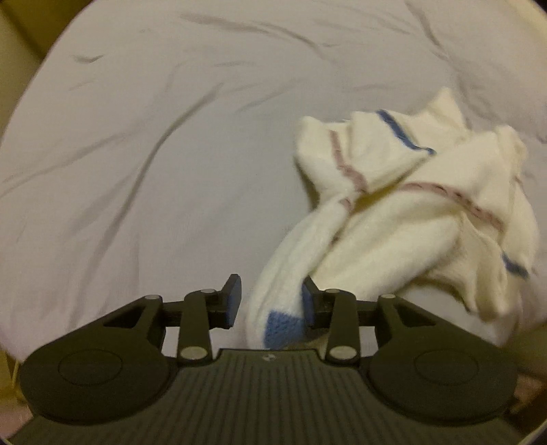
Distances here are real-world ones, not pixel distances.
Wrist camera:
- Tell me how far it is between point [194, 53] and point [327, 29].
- 271 millimeters
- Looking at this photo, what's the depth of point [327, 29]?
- 396 millimeters
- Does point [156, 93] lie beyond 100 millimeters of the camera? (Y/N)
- Y
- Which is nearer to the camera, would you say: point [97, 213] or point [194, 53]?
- Point [97, 213]
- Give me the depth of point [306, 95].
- 351 millimeters
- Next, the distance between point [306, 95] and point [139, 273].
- 347 millimeters
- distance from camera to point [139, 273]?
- 295 millimeters
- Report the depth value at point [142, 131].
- 346 millimeters
